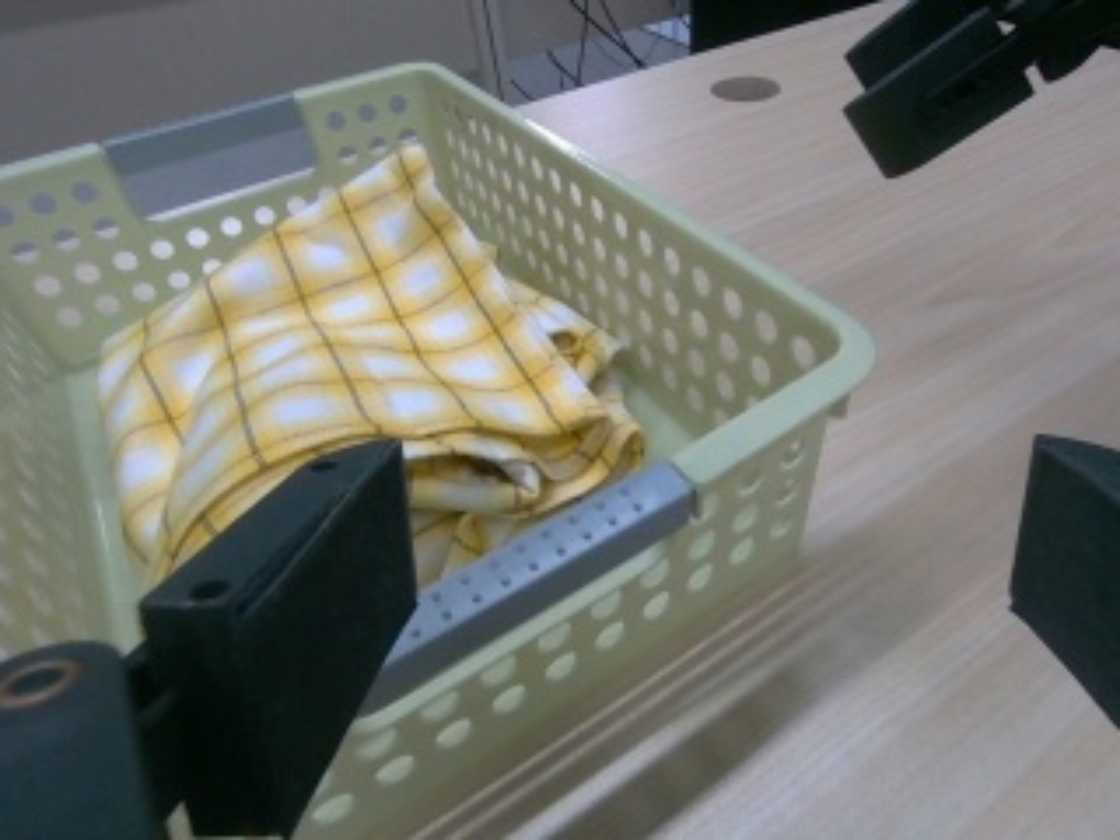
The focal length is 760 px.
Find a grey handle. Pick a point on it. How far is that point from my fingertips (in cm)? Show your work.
Where the fingertips would meet: at (719, 470), depth ≈ 11.4 cm
Grey handle: at (208, 155), depth ≈ 32.6 cm
Forward = object depth − fingertip depth = 32.6 − 11.4 = 21.2 cm
Right of the fingertips ≈ -20.2 cm
Down from the fingertips ≈ -12.2 cm
Straight-line distance = √(forward² + right² + down²) = √(21.2² + (-20.2)² + (-12.2)²) = 31.7 cm
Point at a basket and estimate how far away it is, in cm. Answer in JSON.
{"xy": [68, 236], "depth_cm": 31.1}
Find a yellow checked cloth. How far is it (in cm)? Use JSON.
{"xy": [358, 337], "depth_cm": 26.2}
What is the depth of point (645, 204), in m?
0.245
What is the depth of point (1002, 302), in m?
0.335
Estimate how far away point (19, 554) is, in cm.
20.2
